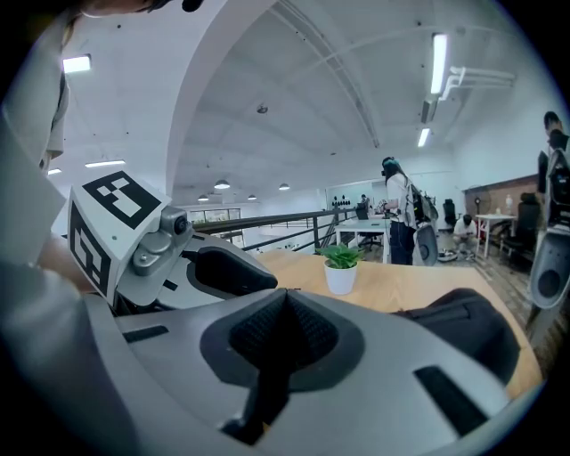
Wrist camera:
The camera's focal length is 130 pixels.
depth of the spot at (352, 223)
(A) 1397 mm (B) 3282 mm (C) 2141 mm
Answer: (C) 2141 mm
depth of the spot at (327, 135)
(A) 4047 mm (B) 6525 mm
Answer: (A) 4047 mm
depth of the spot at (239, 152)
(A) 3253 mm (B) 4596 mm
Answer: (B) 4596 mm
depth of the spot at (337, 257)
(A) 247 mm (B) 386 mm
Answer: (B) 386 mm
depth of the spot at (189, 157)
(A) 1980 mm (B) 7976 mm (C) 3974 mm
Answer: (C) 3974 mm
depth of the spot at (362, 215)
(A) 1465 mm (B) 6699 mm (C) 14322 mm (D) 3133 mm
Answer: (D) 3133 mm
